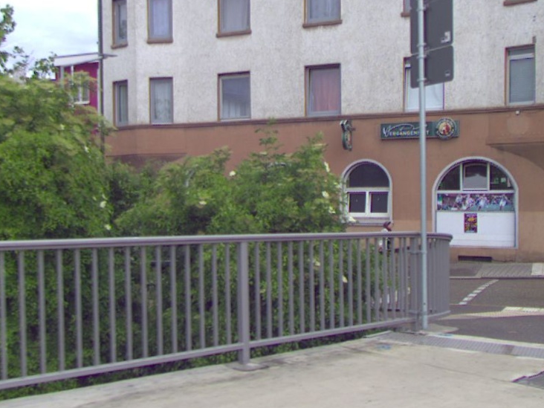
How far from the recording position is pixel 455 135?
24.0 metres

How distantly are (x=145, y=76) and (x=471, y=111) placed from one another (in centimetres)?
1187

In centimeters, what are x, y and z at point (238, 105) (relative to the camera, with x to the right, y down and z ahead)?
(-127, -351, 2739)

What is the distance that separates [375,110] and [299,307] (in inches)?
632

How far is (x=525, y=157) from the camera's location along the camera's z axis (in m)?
23.3

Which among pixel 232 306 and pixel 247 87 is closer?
pixel 232 306

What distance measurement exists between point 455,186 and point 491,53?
13.5 ft

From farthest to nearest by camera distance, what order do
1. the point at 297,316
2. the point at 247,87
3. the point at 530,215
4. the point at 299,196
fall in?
the point at 247,87
the point at 530,215
the point at 299,196
the point at 297,316

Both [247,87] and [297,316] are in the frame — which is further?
[247,87]

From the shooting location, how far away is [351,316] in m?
9.95

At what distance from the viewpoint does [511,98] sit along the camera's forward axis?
23133 millimetres

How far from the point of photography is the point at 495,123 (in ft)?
77.2

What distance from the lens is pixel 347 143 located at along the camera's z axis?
25.3m

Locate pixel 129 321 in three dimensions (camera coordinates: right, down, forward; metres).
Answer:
(-2.34, 1.85, 11.94)

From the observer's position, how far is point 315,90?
26.4 metres

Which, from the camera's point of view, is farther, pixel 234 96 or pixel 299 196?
pixel 234 96

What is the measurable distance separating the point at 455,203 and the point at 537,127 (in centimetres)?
341

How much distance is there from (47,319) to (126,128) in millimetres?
17807

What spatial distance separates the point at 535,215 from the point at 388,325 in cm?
1417

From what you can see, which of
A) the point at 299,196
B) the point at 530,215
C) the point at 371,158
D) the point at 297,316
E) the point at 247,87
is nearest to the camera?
the point at 297,316

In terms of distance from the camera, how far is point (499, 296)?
14190 millimetres

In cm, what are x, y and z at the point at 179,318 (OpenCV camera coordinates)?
(-140, 165, 1096)

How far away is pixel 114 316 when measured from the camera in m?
11.5
